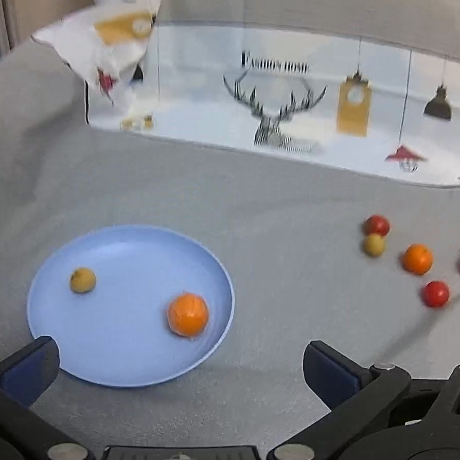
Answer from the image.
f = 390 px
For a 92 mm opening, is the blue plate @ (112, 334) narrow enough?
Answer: no
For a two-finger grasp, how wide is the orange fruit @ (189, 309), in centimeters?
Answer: 3.6 cm
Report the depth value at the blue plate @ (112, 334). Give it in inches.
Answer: 13.5 in
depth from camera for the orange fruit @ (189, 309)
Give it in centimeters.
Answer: 33.3 cm
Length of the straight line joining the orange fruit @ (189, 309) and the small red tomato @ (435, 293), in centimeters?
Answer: 27.5 cm
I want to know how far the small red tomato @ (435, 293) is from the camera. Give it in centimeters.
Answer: 35.9 cm
